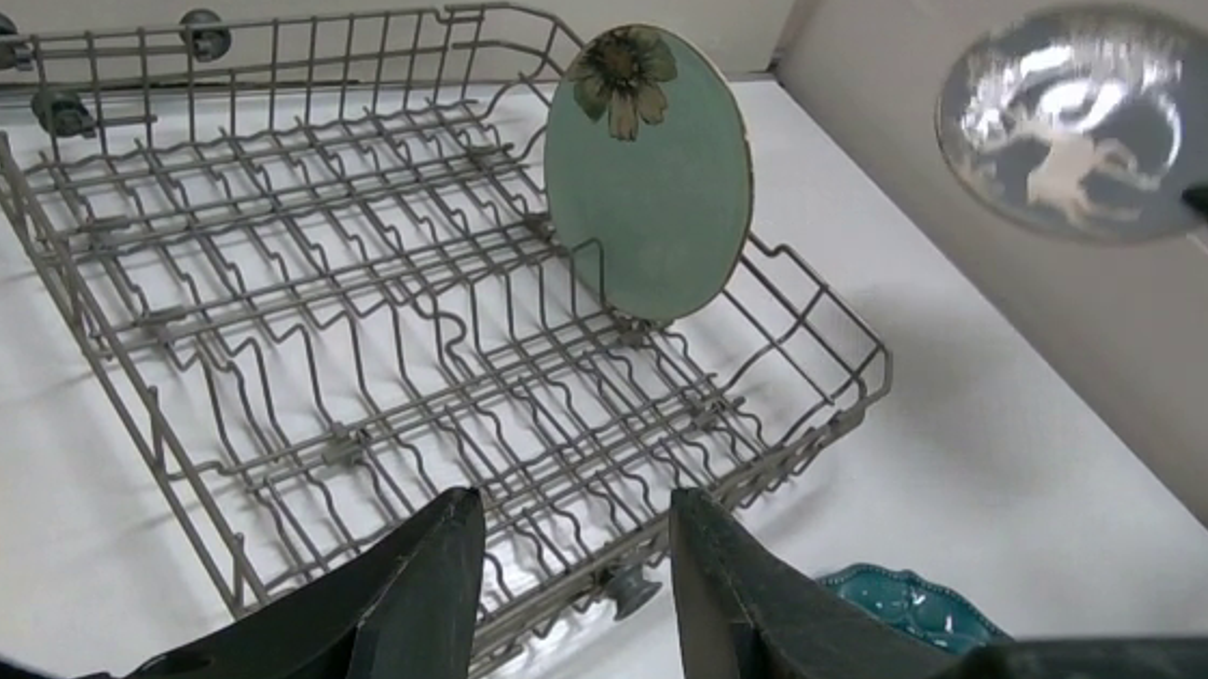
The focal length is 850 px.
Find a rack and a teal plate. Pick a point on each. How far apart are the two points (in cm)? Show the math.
Rack: pixel (281, 223), depth ≈ 58.1 cm
Teal plate: pixel (650, 164), depth ≈ 56.6 cm
Gap in the image plane ≈ 25.6 cm
Depth gap = 58.1 - 56.6 = 1.5 cm
Distance = √(gap in the image plane² + depth gap²) = √(25.6² + 1.5²) = 25.6 cm
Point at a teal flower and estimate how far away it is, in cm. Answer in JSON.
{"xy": [615, 74], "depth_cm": 56.7}
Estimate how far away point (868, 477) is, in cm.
62.1
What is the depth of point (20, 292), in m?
0.482
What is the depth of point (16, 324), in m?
0.468
